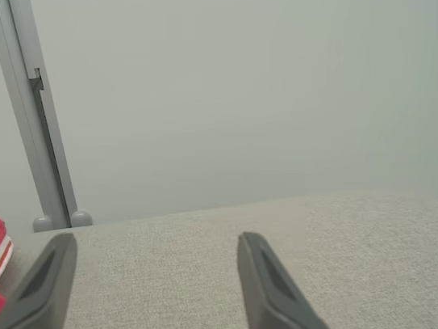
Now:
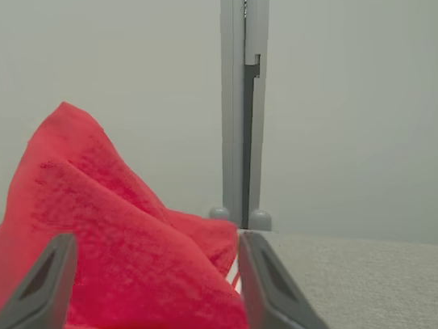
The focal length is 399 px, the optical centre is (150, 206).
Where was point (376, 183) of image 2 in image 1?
[167, 166]
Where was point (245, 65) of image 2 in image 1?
[28, 79]
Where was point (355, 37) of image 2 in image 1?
[116, 44]
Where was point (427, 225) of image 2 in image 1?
[214, 193]
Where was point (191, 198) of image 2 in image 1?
[13, 208]
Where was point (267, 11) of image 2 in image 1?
[35, 27]
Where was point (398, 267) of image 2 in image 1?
[147, 234]
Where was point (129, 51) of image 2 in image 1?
out of view
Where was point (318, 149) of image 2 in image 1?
[113, 145]
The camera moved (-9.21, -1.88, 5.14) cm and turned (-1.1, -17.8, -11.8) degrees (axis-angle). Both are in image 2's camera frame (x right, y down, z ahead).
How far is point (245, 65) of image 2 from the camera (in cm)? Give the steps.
In image 1: (28, 79)
Lens distortion: small
Without the rotation = (28, 79) rotated by (1.1, 17.8, 11.8) degrees = (183, 66)
Disparity in x = 183 − 245 = -62 px
Pixels from centre = 183 − 150 = 33 px
Depth = (focal length × move right − pixels from centre × move ahead) / disparity = (399 × (-9.21) − 33 × 5.14) / (-62) = (-3674.79 − 169.62) / (-62) = -3844.41 / (-62) = 62.0 cm
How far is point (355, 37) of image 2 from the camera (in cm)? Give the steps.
In image 1: (116, 44)
Lens distortion: small
Without the rotation = (116, 44) rotated by (1.1, 17.8, 11.8) degrees = (278, 38)
Disparity in x = 278 − 355 = -77 px
Pixels from centre = 278 − 150 = 128 px
Depth = (focal length × move right − pixels from centre × move ahead) / disparity = (399 × (-9.21) − 128 × 5.14) / (-77) = (-3674.79 − 657.92) / (-77) = -4332.71 / (-77) = 56.3 cm
